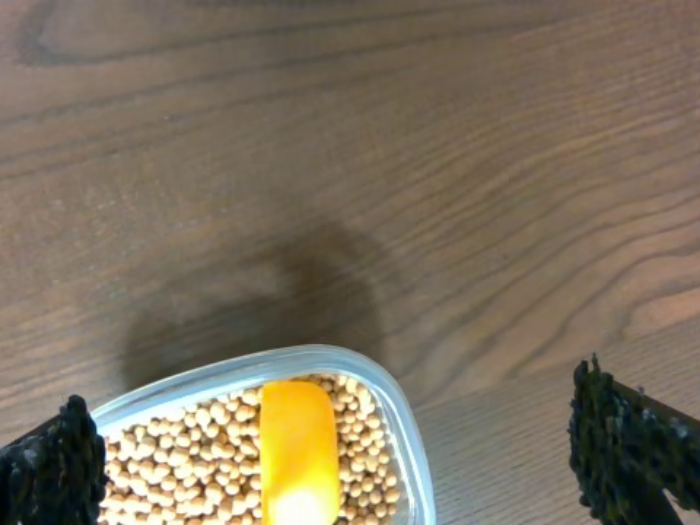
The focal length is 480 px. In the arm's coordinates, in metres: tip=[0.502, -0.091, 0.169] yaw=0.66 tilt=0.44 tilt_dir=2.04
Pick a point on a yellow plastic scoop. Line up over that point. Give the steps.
Yellow plastic scoop: at (301, 493)
Spot straight below the gripper: (292, 322)
Offset right in the picture: about 0.001 m
Offset up in the picture: about -0.054 m
Picture right, in the arm's axes = (cos(yaw), sin(yaw)) = (cos(0.66), sin(0.66)) = (0.790, 0.613)
Picture up, in the arm's axes = (-sin(yaw), cos(yaw)) = (-0.613, 0.790)
Move = offset right * picture right + offset up * picture up = 0.001 * (0.790, 0.613) + (-0.054) * (-0.613, 0.790) = (0.034, -0.042) m
Goal = tip + move = (0.502, -0.091) + (0.034, -0.042) = (0.536, -0.133) m
Distance to move = sqrt(0.034^2 + (-0.042)^2) = 0.054 m
Lined up to begin with (within 0.02 m)? 0.054 >= 0.02, so no
